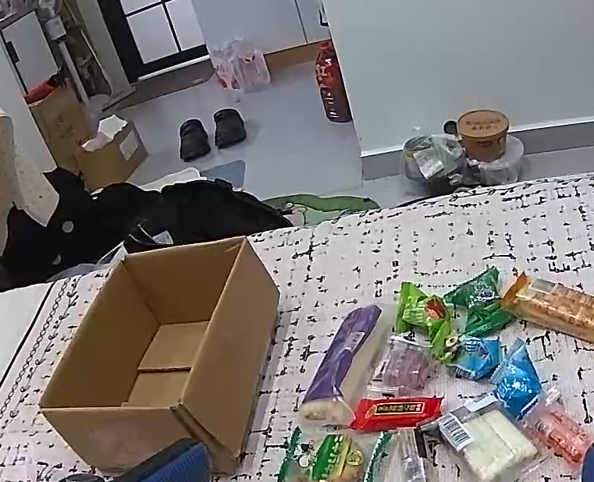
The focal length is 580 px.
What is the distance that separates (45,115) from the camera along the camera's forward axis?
201.2cm

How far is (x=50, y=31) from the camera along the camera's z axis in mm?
2897

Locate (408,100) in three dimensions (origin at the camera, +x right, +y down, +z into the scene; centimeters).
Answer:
(29.9, -39.5, 156.9)

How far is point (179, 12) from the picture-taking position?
3.151 m

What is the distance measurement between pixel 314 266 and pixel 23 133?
165.2cm

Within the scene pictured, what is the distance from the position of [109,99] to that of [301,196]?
208.3 cm

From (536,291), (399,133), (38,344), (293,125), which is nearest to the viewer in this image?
(536,291)

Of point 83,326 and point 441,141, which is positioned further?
point 441,141

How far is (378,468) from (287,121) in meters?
1.883

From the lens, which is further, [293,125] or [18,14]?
[18,14]

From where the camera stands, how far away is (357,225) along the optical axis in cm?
66.5

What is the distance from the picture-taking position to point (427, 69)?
1506 millimetres

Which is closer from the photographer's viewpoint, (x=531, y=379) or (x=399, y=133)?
(x=531, y=379)

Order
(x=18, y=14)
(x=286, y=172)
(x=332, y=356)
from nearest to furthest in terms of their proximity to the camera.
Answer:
(x=332, y=356) → (x=286, y=172) → (x=18, y=14)

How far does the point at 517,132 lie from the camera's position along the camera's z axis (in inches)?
60.10

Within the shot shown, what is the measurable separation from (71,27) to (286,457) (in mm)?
3278

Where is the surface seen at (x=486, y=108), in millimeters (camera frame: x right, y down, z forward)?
(513, -378, 1532)

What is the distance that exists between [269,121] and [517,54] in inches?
41.87

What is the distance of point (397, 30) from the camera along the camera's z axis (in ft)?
4.775

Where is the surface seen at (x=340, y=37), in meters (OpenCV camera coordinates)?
(0.103, -0.547, 1.501)

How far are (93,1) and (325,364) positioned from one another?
3.276 meters

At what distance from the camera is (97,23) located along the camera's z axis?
3.179 m

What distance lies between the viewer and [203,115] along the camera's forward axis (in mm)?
2537
